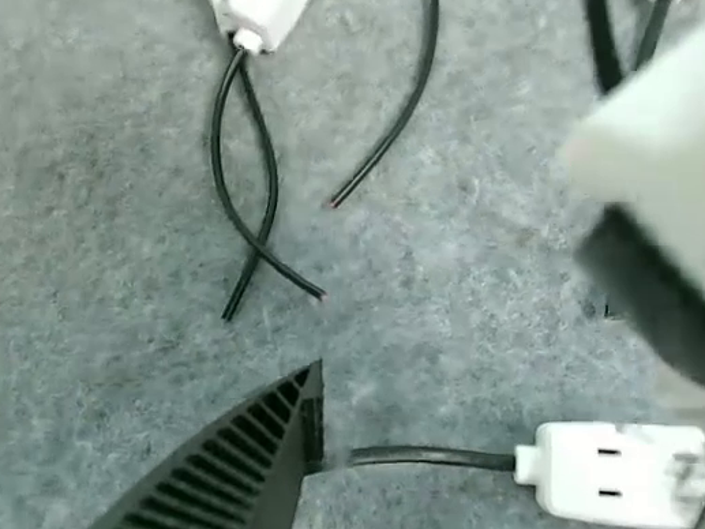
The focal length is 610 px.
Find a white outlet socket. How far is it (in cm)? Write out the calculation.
Location: (612, 472)
Opposite edges: (614, 525), (619, 425)
Apparent size = √((619 - 614)² + (525 - 425)²) = 100 px
True size ≈ 2.8 cm
Distance = focal length × true size / apparent size = 610 × 2.8 / 100 = 17.1 cm
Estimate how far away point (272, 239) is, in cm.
23.7
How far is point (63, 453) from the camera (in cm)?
22.8
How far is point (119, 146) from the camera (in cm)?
26.0
